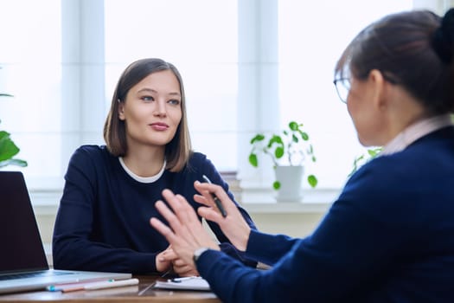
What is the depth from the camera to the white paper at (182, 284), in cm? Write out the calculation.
Edge pixels: (154, 285), (210, 287)
Physical size across the view ~ 10.8 cm
Apparent size = sqrt((210 - 154)**2 + (287 - 285)**2) = 56 px
Focal length ~ 1320 px
Distance = focal length * physical size / apparent size = 1320 * 10.8 / 56 = 254.6 cm
